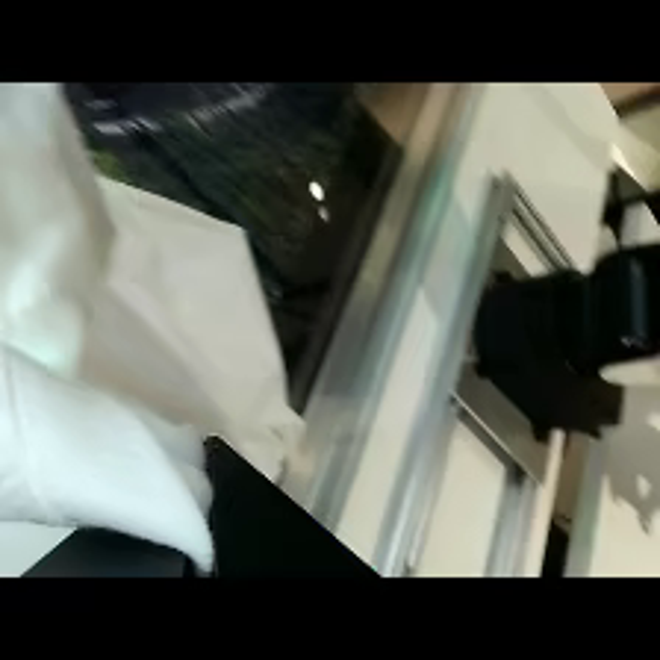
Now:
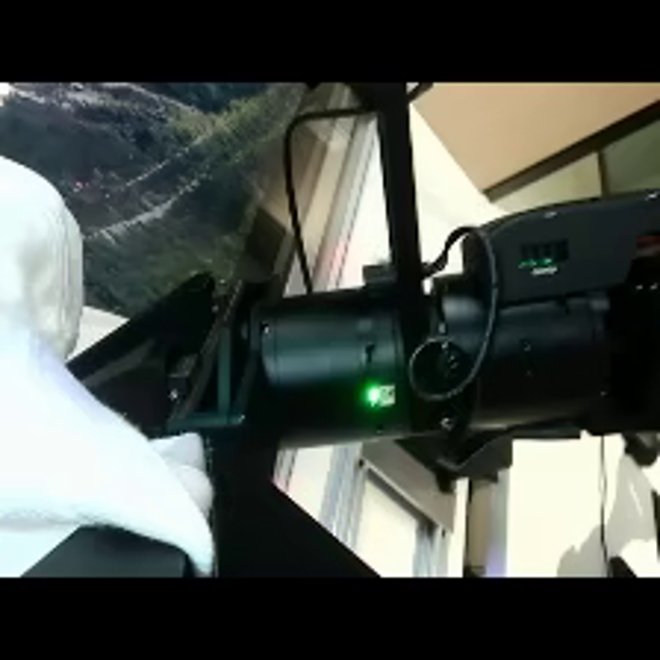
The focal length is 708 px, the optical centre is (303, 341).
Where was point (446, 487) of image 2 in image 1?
[542, 437]
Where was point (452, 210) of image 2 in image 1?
[584, 130]
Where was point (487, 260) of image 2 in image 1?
moved
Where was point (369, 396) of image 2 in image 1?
moved
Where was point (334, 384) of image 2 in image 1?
moved
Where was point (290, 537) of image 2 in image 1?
on the gripper
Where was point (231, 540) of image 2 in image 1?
on the gripper
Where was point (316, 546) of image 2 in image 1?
on the gripper
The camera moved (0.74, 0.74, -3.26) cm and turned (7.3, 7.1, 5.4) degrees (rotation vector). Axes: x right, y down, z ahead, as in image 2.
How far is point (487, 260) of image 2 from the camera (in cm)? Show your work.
Same point in image 1: it moved, so can't triangulate
Estimated depth ≈ 22.9 cm
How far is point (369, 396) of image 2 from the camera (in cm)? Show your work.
Same point in image 1: it moved, so can't triangulate
Estimated depth ≈ 24.0 cm
